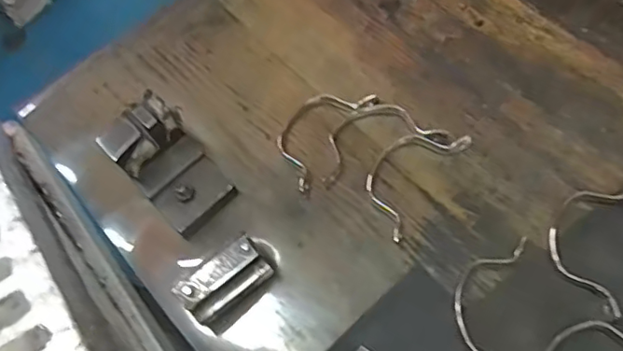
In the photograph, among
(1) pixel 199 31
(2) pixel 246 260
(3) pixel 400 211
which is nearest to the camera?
(2) pixel 246 260

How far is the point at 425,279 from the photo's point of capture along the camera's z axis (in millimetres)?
461

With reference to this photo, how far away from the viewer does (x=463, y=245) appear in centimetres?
47.7

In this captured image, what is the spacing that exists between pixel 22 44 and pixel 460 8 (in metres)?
1.362

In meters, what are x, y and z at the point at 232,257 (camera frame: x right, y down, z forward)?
(-0.061, 0.063, 0.435)

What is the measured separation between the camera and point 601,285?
441 mm

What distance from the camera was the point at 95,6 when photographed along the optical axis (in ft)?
5.278

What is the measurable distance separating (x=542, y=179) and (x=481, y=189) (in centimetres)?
5.3

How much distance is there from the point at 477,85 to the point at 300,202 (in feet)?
0.679

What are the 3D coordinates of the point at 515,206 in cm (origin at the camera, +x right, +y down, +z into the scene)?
(17.5, 2.7, 48.7)

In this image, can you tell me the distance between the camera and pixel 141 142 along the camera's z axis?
469 mm

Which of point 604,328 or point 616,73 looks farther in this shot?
point 616,73

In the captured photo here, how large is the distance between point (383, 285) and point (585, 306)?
0.156 m

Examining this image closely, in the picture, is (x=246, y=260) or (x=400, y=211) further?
(x=400, y=211)

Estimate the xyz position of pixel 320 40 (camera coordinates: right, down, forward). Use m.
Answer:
(0.009, -0.137, 0.576)

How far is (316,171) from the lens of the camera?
51.5 cm

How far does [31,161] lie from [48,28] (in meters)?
0.924

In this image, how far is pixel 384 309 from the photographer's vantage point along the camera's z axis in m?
0.455

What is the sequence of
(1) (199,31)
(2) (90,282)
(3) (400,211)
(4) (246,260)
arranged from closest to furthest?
(4) (246,260)
(3) (400,211)
(1) (199,31)
(2) (90,282)

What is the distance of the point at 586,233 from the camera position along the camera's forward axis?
0.467 metres

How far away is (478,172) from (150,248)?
0.295 metres

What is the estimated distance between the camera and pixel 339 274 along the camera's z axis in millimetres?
470

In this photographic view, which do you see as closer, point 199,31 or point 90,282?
point 199,31
